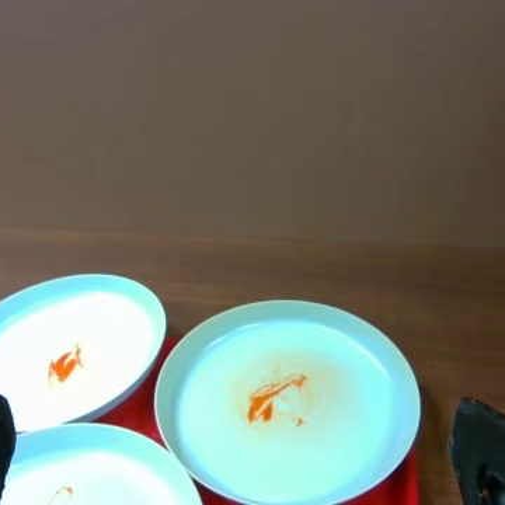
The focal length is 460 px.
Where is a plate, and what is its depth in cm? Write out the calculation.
Pixel: (286, 393)
Endpoints: (155, 401), (420, 401)
Span in the image = 420 - 155 = 265 px
True span ≈ 18.2 cm
Distance from the camera = focal length * true span / span in the image = 460 * 18.2 / 265 = 31.6 cm
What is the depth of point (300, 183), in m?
0.601
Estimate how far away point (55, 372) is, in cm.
37.5
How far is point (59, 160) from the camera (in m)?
0.657
